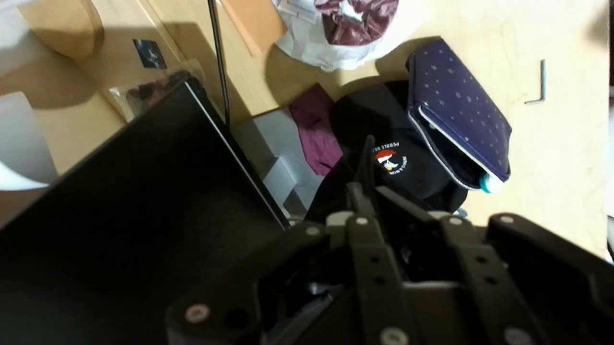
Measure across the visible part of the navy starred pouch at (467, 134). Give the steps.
True size ≈ 19.0 cm
Edges: (410, 55), (503, 182)
Size in pixels = √((503 - 410)² + (182 - 55)²) = 157 px
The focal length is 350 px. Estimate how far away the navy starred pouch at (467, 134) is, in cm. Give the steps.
Distance = focal length × true size / size in pixels = 350 × 19.0 / 157 = 42.4 cm
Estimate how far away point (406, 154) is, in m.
0.51
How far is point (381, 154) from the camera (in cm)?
51.9
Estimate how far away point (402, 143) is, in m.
0.50
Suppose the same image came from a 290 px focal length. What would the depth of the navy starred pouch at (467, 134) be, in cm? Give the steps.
Distance = focal length × true size / size in pixels = 290 × 19.0 / 157 = 35.1 cm
